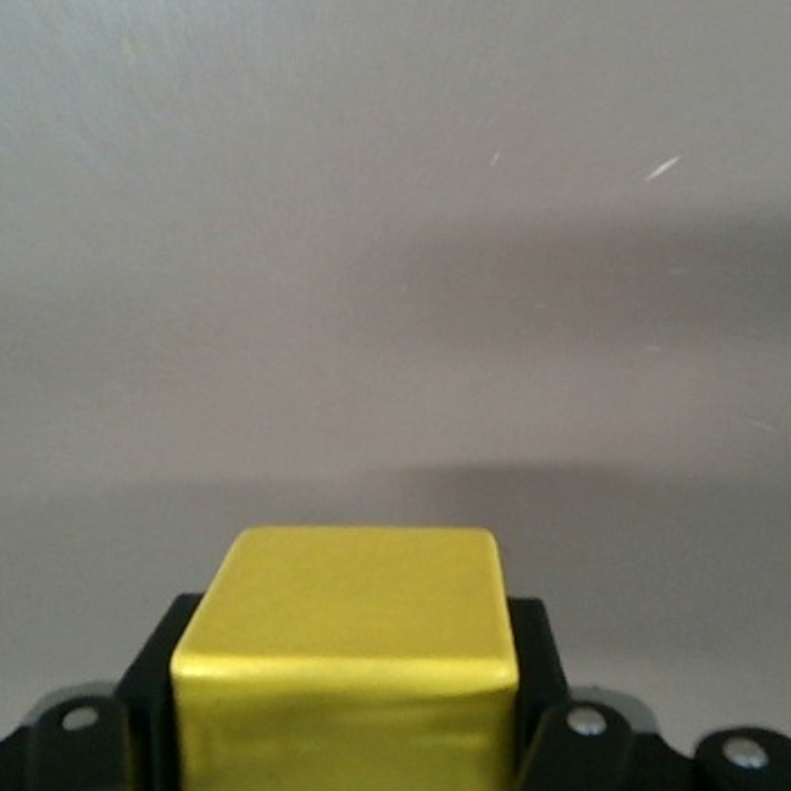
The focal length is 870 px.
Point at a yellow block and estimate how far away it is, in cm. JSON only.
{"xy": [342, 664], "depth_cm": 12.6}
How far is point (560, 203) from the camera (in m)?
0.210
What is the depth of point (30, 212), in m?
0.219
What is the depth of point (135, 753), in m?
0.116
